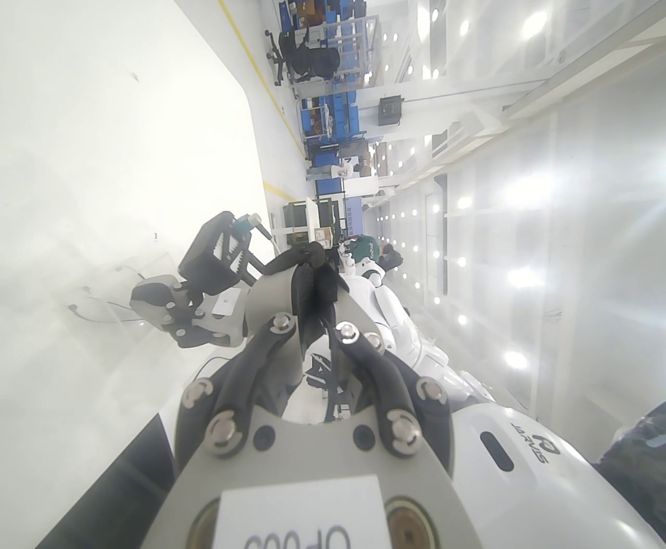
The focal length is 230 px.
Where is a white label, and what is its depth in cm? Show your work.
Pixel: (341, 513)
Edge pixels: (219, 512), (384, 512)
Size in pixels = 384 - 219 = 165 px
Real size ≈ 3.4 cm
Distance = focal length * real size / size in pixels = 230 * 3.4 / 165 = 4.7 cm
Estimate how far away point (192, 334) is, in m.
0.230
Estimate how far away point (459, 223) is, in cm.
531.0
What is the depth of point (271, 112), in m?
3.408
